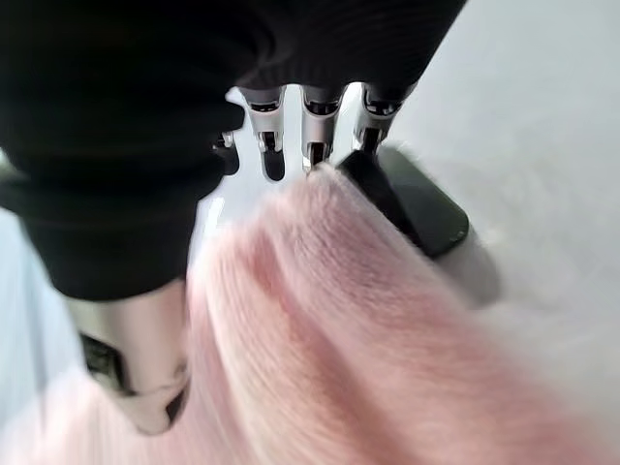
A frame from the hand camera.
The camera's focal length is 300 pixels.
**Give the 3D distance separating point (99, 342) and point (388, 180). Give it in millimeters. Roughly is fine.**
136

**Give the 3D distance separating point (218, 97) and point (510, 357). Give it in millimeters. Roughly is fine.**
133

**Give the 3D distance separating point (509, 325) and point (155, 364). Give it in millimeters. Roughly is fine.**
131

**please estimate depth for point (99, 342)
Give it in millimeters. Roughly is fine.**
61

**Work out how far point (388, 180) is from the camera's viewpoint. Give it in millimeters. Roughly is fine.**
152

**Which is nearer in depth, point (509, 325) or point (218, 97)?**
point (218, 97)

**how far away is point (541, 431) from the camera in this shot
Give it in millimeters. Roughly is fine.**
102

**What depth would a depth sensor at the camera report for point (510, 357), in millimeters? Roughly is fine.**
115

